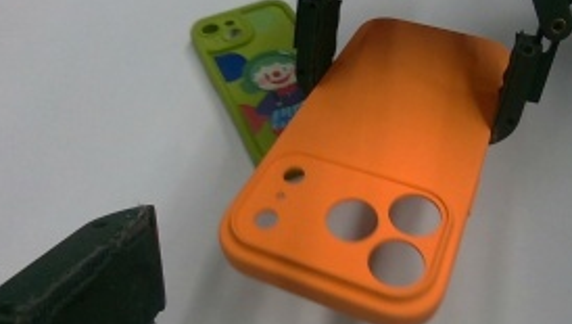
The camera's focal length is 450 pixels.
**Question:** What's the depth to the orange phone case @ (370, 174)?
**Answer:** Looks like 0.158 m.

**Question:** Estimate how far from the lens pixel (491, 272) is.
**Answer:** Estimated at 0.216 m.

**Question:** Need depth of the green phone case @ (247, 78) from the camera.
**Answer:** About 0.301 m.

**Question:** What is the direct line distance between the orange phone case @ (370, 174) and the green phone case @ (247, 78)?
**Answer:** Best guess: 0.164 m.

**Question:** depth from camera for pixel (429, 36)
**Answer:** Looks like 0.217 m.

